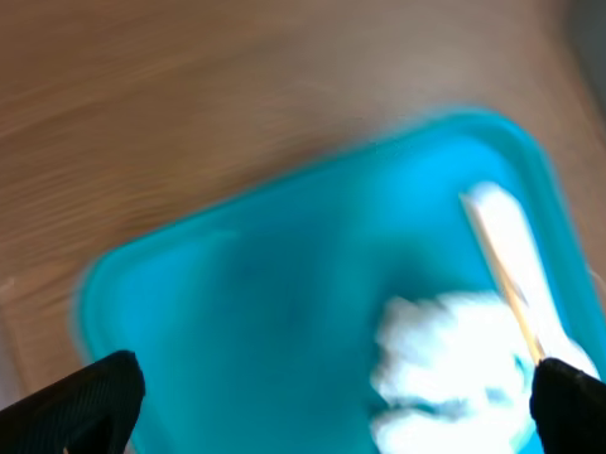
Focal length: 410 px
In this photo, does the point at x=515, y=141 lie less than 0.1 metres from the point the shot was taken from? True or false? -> False.
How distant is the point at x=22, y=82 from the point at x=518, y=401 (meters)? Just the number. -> 0.373
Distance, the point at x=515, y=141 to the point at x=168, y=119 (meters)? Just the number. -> 0.211
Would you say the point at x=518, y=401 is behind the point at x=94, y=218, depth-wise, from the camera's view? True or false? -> False.
